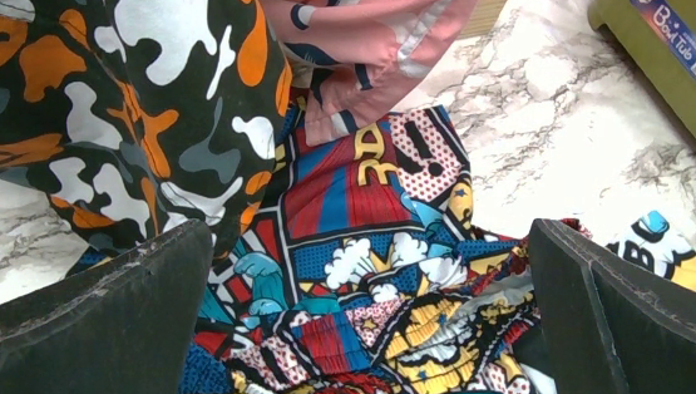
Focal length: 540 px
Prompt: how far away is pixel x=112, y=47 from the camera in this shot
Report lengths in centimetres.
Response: ~21.2cm

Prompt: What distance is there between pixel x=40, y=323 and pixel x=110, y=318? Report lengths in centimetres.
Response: ~1.7cm

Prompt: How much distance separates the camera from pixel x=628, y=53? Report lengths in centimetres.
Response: ~56.8cm

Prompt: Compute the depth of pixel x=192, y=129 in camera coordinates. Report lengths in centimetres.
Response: ~21.4cm

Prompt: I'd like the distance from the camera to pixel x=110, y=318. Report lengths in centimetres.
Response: ~10.0cm

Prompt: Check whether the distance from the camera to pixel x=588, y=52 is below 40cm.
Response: no

